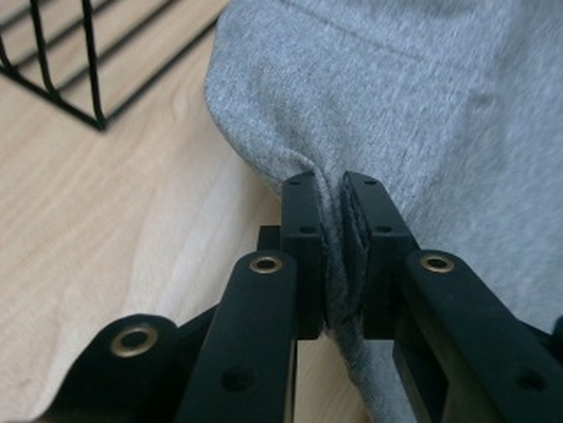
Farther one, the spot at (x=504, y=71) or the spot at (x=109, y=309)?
The spot at (x=504, y=71).
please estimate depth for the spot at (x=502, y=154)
Approximately 160 millimeters.
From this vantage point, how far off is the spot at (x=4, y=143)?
Approximately 180 millimeters.
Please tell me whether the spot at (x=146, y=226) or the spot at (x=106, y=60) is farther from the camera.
The spot at (x=106, y=60).
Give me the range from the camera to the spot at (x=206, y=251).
Approximately 153 millimeters.
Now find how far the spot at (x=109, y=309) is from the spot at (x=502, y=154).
Approximately 171 millimeters.
